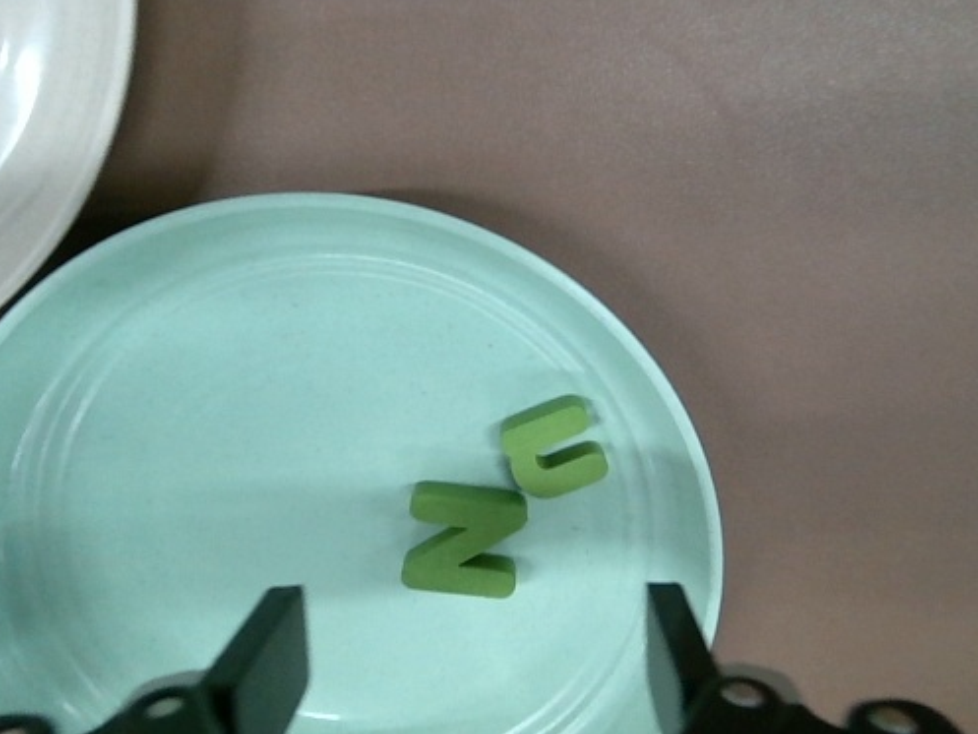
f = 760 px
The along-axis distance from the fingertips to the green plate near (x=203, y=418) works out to 4.5 centimetres.
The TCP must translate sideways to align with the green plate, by 7.5 centimetres to the left.
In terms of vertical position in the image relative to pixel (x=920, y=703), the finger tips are further up.
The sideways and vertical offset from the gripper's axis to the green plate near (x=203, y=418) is 7.5 centimetres to the left and 3.2 centimetres up.
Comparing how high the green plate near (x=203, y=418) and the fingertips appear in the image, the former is higher.
